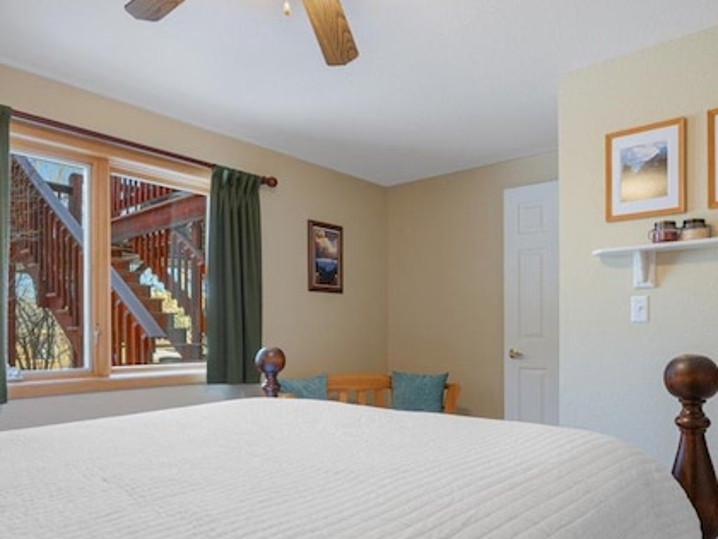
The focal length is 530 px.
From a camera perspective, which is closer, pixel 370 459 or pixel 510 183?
pixel 370 459

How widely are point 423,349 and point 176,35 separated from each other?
9.51 ft

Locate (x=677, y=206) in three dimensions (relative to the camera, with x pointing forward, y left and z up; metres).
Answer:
(2.27, -1.39, 0.27)

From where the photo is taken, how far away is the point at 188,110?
3.15 metres

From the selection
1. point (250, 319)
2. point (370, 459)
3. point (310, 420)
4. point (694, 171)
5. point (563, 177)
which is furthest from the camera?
point (250, 319)

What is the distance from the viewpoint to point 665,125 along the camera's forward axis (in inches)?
91.7

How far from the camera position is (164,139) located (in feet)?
10.4

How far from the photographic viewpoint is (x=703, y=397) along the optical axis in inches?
41.8

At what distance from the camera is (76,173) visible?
2.92 m

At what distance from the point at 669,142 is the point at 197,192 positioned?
8.63 ft

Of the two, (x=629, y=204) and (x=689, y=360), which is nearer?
(x=689, y=360)

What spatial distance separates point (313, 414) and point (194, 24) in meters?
1.70

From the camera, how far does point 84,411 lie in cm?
268

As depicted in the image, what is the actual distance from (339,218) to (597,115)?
2.15 meters

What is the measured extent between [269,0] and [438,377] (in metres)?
2.53

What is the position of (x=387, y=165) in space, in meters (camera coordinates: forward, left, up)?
(4.16, -0.23, 0.80)

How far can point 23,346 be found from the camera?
104 inches

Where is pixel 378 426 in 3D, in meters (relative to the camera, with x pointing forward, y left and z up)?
(1.36, -0.05, -0.41)

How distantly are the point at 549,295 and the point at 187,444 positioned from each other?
2.97 metres

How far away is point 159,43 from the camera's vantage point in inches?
95.9

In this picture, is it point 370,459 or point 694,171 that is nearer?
point 370,459

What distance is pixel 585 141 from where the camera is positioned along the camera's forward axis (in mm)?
2587

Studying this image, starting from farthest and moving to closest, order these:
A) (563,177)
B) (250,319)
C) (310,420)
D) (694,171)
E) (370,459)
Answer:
(250,319) > (563,177) > (694,171) > (310,420) > (370,459)
